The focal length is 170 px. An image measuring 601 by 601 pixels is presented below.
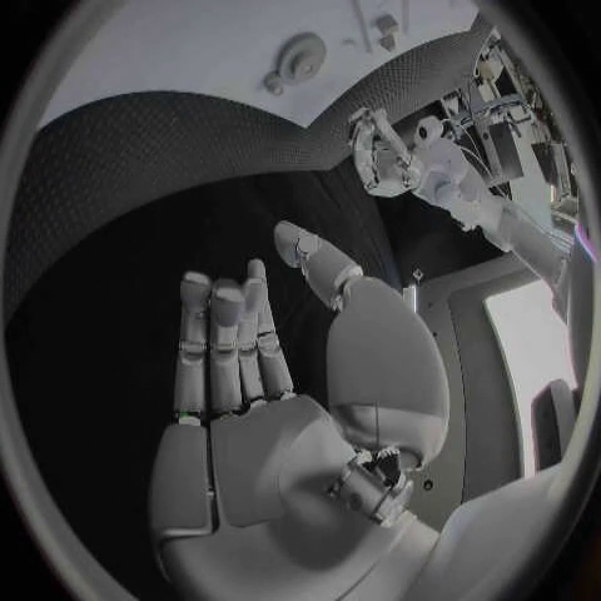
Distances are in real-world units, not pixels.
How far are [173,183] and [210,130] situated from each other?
8.8 cm

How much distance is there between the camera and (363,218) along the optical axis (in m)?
1.711

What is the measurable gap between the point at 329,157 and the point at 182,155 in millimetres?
544

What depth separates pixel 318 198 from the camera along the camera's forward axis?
1161 mm

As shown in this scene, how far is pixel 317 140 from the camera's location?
36.5cm

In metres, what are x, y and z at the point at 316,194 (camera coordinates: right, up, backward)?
(0.147, 0.625, -1.149)

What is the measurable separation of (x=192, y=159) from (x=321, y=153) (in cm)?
42.1

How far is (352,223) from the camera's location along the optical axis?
1499 mm

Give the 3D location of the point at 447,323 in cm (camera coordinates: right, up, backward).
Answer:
(212.5, -26.7, -178.4)

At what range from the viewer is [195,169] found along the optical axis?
0.666 feet

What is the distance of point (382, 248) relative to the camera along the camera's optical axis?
79.21 inches

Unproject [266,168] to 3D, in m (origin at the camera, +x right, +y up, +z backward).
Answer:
(-0.075, 0.260, -0.363)

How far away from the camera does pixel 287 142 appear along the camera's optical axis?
303mm

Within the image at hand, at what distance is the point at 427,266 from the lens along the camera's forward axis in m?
2.180

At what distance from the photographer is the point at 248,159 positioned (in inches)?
11.16
